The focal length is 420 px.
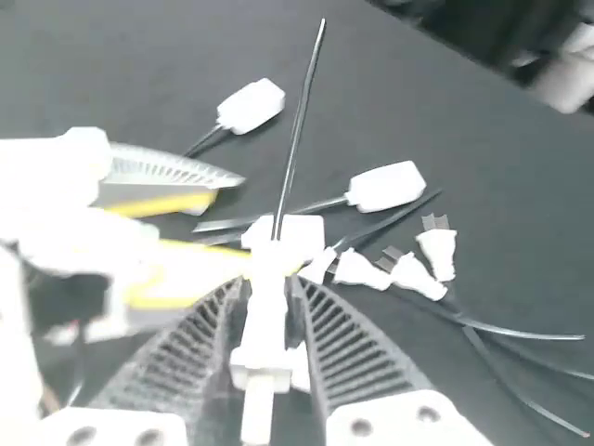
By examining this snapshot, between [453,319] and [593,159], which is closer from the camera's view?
[453,319]

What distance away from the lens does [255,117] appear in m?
0.37

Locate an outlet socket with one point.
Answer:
(280, 238)

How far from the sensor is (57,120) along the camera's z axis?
358mm

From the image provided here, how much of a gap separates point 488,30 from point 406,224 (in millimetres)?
473

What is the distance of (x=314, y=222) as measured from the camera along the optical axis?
311 mm

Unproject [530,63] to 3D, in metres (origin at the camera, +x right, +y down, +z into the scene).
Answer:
(0.425, -0.273, 0.754)

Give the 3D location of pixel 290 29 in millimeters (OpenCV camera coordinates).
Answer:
(-1, -190, 429)

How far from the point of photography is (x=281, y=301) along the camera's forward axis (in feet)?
0.40

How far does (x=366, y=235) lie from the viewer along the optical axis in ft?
1.08

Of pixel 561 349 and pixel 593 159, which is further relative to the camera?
pixel 593 159

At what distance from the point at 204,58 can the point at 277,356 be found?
35.5 cm

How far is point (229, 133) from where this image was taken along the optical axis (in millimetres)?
364

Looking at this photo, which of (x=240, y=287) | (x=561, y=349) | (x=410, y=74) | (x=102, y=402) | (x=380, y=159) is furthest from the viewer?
(x=410, y=74)

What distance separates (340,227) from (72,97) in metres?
0.26

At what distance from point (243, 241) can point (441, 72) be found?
26.2cm

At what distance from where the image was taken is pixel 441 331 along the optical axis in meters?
0.30

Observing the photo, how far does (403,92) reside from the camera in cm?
39.9
